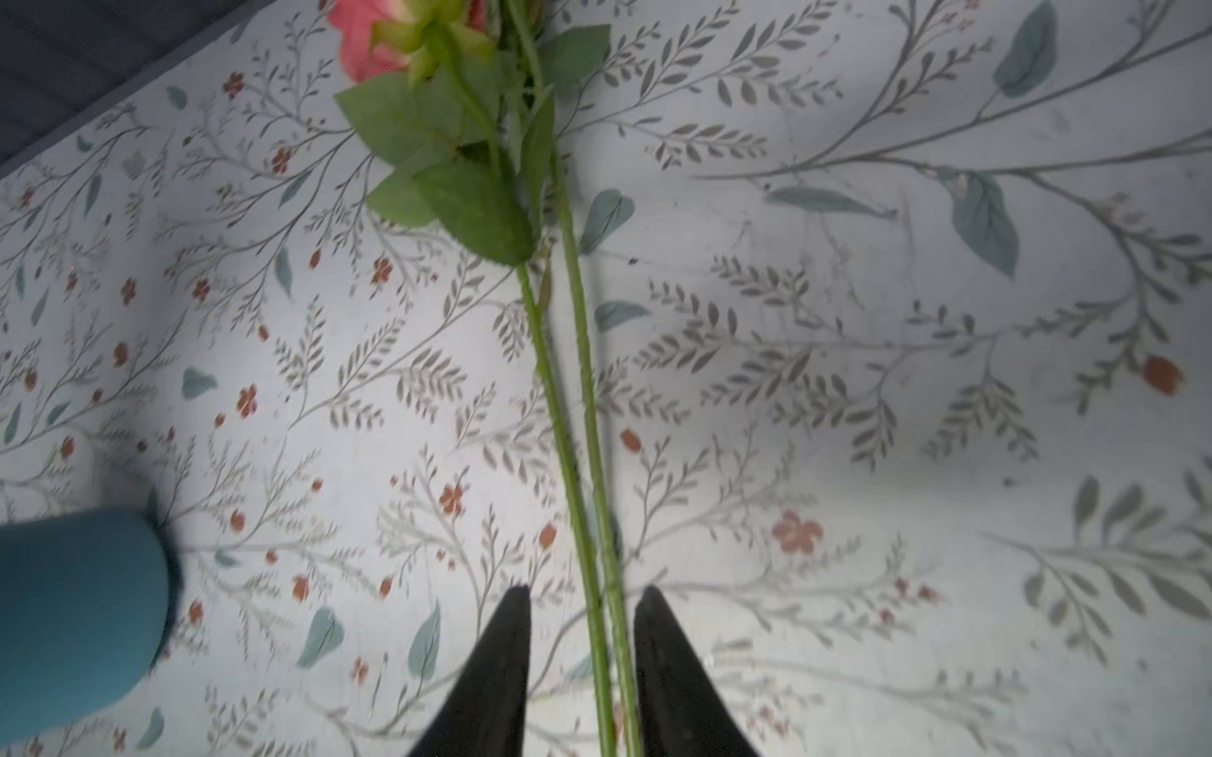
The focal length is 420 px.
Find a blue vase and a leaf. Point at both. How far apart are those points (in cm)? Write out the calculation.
Blue vase: pixel (82, 566), depth ≈ 20.5 cm
Leaf: pixel (326, 634), depth ≈ 20.2 cm
Difference across the image ≈ 12.4 cm
Depth difference = 20.5 - 20.2 = 0.3 cm
Total distance = √(difference across the image² + depth difference²) = √(12.4² + 0.3²) = 12.4 cm
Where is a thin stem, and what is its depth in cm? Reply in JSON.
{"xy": [578, 522], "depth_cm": 16.5}
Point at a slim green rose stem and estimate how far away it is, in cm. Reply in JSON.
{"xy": [620, 637], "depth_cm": 15.7}
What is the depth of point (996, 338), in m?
0.13
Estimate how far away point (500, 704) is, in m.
0.07
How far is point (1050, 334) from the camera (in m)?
0.13
